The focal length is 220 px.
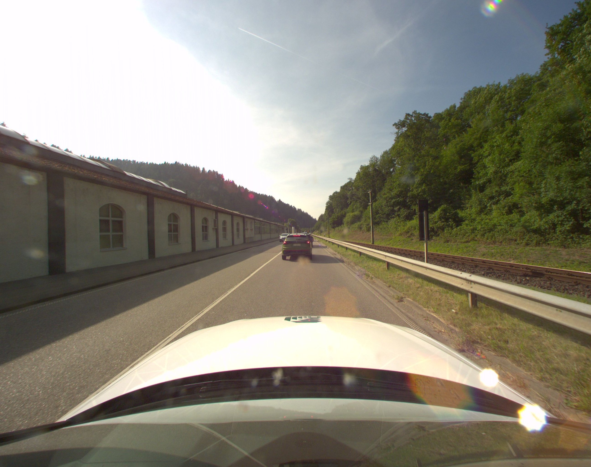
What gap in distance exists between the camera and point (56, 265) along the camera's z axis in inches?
319

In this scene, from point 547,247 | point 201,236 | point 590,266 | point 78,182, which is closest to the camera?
point 78,182

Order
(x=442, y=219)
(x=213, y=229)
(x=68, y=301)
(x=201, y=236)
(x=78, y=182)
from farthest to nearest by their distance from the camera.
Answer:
(x=442, y=219), (x=213, y=229), (x=201, y=236), (x=78, y=182), (x=68, y=301)

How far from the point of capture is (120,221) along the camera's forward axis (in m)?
11.4

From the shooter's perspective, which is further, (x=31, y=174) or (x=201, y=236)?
(x=201, y=236)

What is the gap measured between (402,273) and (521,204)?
16.3 metres

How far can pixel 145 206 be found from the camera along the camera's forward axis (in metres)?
12.8

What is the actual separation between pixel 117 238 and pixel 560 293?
52.5ft

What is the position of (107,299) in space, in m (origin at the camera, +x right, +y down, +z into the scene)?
(-4.60, 1.60, 5.30)

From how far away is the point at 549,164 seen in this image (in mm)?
15329

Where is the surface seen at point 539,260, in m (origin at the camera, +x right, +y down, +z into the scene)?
(13.86, 1.59, 12.78)

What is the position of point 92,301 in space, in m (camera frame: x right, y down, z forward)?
(-4.78, 1.59, 5.11)

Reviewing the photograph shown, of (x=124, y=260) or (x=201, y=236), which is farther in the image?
(x=201, y=236)

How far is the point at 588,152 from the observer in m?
12.2

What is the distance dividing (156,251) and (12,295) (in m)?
8.50

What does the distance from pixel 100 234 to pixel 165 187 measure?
51.0 feet

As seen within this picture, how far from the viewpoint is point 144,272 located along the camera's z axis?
852 cm

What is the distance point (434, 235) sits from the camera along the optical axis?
89.0 ft

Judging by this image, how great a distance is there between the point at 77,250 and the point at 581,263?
2319 cm

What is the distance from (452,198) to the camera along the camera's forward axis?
35752 mm

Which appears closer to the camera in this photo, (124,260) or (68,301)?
(68,301)

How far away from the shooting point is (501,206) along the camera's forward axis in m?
23.2

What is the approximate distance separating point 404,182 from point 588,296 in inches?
1571
